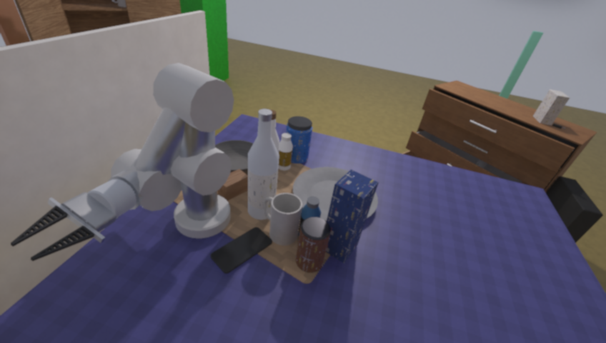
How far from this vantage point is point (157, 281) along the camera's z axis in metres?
0.627

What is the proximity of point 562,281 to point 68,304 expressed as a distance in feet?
3.712

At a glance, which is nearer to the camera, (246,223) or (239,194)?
(246,223)

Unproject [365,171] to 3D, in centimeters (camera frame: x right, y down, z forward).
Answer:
(22.3, -0.1, 104.9)

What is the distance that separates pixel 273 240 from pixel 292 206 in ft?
0.319

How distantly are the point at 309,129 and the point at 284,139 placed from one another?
9.5 cm

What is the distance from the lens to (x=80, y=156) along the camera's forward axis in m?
0.780

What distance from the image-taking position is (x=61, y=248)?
0.485 metres

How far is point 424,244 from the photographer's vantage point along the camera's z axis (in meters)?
0.799

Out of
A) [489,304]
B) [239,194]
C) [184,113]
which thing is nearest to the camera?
[184,113]

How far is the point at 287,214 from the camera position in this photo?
0.674m

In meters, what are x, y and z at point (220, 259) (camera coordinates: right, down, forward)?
(-0.190, 0.203, 0.675)

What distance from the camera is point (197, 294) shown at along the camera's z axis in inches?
24.12

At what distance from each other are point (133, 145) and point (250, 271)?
60.0 cm

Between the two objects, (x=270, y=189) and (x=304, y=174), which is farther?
(x=304, y=174)

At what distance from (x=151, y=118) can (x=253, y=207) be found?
516 millimetres

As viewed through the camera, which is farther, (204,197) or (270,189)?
(270,189)

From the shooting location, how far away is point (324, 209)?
2.811 feet

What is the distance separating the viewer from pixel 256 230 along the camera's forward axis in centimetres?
75.7

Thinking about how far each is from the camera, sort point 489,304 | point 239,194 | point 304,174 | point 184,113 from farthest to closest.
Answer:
point 304,174 > point 239,194 > point 489,304 > point 184,113

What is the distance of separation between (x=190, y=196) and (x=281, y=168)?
0.370 meters

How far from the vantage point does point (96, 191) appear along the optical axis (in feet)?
1.835

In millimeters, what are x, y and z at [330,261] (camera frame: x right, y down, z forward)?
(67, 219, 719)
